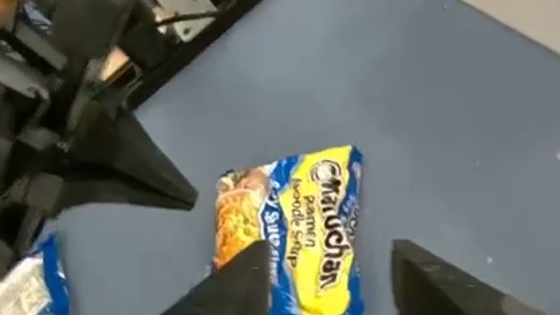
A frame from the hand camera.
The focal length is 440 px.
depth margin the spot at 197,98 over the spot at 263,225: 0.187m
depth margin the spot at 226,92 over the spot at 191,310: 0.375m
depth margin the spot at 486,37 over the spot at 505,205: 0.073m
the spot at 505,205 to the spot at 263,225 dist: 0.144m
